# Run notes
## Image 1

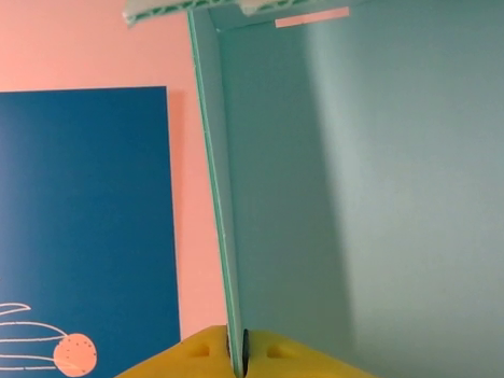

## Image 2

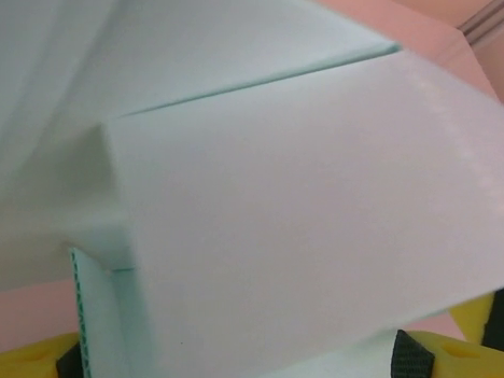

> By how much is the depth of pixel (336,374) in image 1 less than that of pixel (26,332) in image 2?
98 mm
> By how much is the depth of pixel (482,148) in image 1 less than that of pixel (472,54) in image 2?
549 mm
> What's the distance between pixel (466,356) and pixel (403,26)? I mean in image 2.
552 mm
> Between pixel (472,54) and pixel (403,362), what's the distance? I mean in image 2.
692 mm
